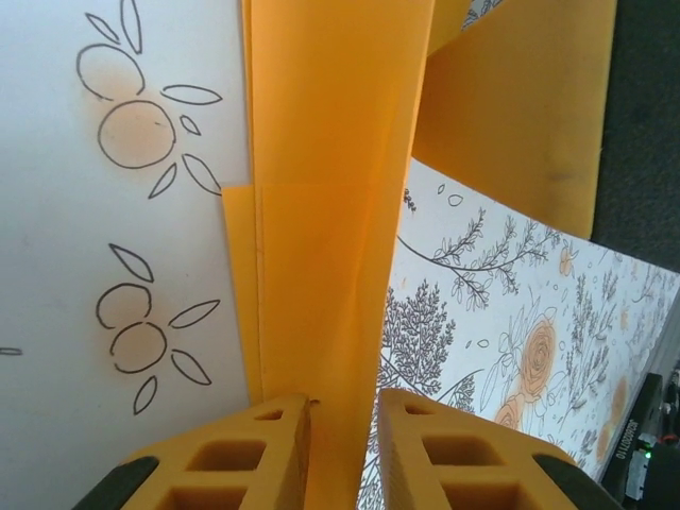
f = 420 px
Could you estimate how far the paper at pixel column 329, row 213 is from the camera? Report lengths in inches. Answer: 3.3 in
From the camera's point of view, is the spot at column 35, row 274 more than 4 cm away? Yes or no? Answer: yes
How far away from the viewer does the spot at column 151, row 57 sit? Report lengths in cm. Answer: 7.1 cm
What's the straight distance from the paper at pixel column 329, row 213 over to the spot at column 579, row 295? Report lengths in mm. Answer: 205 mm
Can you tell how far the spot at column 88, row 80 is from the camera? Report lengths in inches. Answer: 2.6 in
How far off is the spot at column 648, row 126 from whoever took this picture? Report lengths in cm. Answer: 4.8 cm
